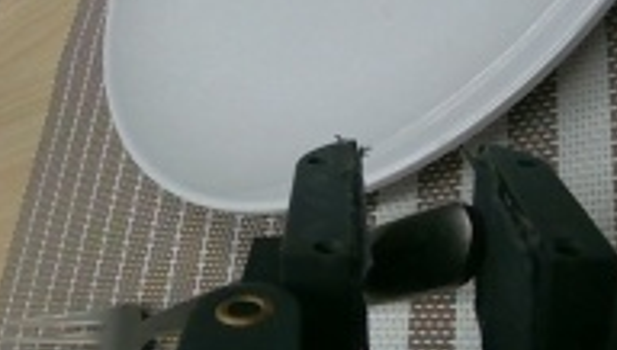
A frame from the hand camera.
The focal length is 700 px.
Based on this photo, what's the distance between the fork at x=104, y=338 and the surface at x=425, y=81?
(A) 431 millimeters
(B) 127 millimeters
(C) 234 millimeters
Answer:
(B) 127 millimeters
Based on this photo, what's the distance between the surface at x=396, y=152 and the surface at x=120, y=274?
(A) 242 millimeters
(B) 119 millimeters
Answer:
(B) 119 millimeters
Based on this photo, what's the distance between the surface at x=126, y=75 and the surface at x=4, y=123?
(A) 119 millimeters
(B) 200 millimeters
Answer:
(A) 119 millimeters
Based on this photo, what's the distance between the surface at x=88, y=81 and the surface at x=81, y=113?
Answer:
15 millimeters
